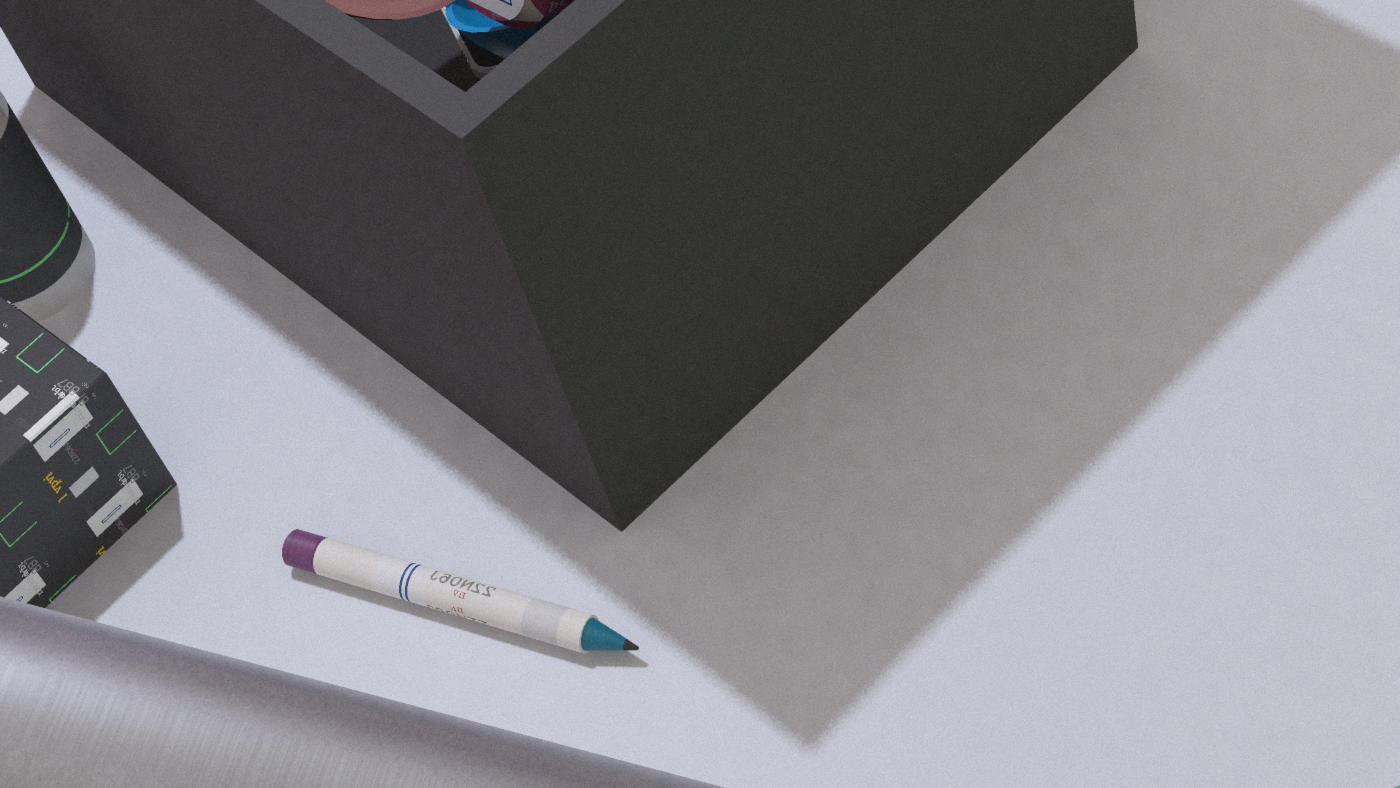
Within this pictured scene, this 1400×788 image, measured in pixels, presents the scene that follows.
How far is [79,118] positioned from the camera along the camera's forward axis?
1160 mm

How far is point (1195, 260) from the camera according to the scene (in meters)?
0.99

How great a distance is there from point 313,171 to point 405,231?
2.20 inches

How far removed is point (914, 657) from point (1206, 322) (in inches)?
6.95

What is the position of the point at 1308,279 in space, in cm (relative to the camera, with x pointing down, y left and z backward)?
(-4.3, -22.9, -97.1)

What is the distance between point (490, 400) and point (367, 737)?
1.737 ft

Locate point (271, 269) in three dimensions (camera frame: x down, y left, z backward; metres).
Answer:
(-0.052, 0.180, -1.082)

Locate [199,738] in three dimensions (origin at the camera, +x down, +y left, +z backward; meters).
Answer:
(0.059, 0.086, -0.443)

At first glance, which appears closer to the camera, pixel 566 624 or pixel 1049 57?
pixel 566 624

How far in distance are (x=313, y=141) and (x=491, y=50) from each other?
104mm

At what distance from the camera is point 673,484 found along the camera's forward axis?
974 mm

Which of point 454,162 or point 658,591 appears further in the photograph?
point 658,591

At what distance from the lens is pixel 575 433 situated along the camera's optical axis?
921 millimetres

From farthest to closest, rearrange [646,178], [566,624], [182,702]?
[566,624] > [646,178] > [182,702]

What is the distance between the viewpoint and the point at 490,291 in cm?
87.9

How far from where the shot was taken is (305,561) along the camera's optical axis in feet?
3.19

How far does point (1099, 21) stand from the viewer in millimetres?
1026

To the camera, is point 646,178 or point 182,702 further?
point 646,178

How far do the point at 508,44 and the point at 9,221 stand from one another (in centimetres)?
23.2

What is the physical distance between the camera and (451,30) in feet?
3.75

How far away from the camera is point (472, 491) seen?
3.251ft

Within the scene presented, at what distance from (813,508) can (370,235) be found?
19.1 centimetres

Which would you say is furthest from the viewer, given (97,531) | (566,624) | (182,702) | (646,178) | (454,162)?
(97,531)
